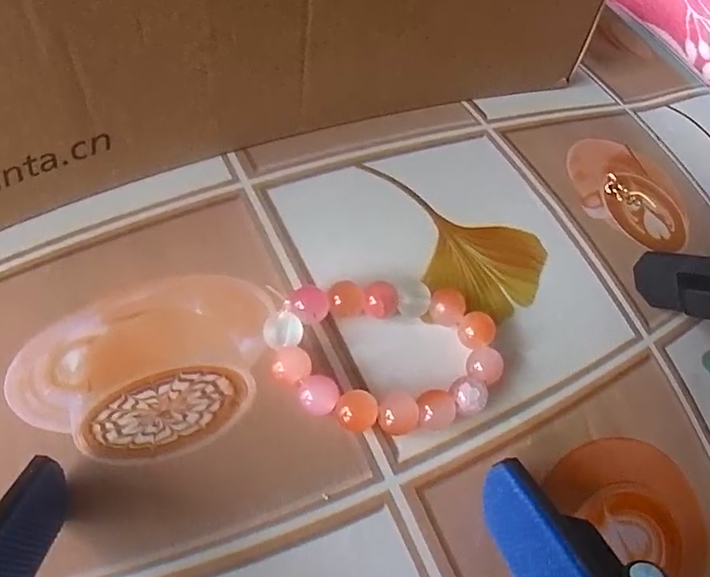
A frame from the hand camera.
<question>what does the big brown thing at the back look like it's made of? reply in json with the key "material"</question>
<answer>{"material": "cardboard"}</answer>
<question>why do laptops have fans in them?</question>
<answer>they blow hot air away from the chips so the laptop doesn't overheat.</answer>
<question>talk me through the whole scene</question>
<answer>a bracelet of pink, orange and clear beads lies on a surface printed with coffee cups and a yellow-green ginkgo leaf. a brown cardboard box stands behind it, and there's a bit of pink patterned material in the top right corner. blue and black gripper parts poke in near the bottom and right edges.</answer>
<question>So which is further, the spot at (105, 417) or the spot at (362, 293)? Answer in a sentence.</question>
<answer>In terms of distance to the camera, between the spot at (105, 417) and the spot at (362, 293) the larger belongs to the spot at (362, 293).</answer>
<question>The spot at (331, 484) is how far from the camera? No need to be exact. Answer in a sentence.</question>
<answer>The spot at (331, 484) appears at a camera distance of 109 mm.</answer>
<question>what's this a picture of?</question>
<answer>a beaded bracelet lying on a coffee-themed printed surface in front of a cardboard box.</answer>
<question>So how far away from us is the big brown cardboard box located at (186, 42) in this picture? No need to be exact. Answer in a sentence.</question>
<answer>In camera coordinates, the big brown cardboard box located at (186, 42) has a depth of 117 mm.</answer>
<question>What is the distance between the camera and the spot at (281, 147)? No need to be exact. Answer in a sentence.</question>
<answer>The spot at (281, 147) has a depth from the camera of 163 mm.</answer>
